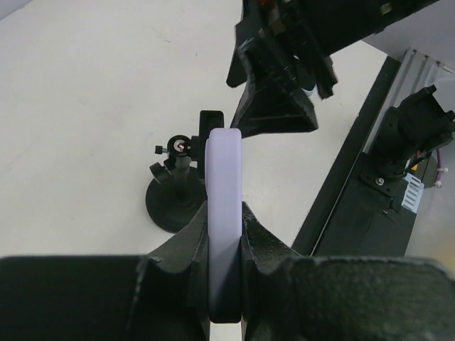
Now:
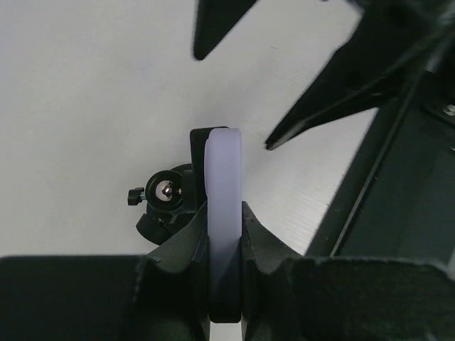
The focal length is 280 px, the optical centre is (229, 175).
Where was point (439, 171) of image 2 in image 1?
[375, 228]
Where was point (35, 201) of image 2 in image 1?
[40, 236]
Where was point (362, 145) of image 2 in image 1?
[314, 205]
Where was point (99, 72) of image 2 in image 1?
[110, 136]
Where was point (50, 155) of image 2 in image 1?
[60, 198]
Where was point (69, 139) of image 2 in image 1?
[77, 186]
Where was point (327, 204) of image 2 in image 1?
hidden
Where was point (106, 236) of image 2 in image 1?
hidden
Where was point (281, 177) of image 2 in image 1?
hidden
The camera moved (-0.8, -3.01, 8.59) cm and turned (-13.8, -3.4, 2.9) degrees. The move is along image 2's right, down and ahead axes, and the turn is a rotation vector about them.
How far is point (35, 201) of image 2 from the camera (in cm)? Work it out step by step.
Match in image 1: (40, 236)
Lens distortion: small
With the camera's turn undone = (40, 236) rotated by (13.8, 3.4, -2.9) degrees = (69, 175)
Parallax in x = 69 - 35 = 34 px
Pixels from centre = 69 - 229 = -160 px
Depth = (focal length * move right - pixels from centre * move ahead) / parallax = (280 * (-0.8) - (-160) * 8.59) / 34 = (-224 - (-1374.4)) / 34 = 1150.4 / 34 = 33.8 cm
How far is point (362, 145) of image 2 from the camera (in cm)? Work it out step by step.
Match in image 1: (314, 205)
Lens distortion: small
With the camera's turn undone = (314, 205) rotated by (13.8, 3.4, -2.9) degrees = (333, 132)
Parallax in x = 333 - 362 = -29 px
Pixels from centre = 333 - 229 = 104 px
Depth = (focal length * move right - pixels from centre * move ahead) / parallax = (280 * (-0.8) - 104 * 8.59) / (-29) = (-224 - 893.36) / (-29) = -1117.36 / (-29) = 38.5 cm
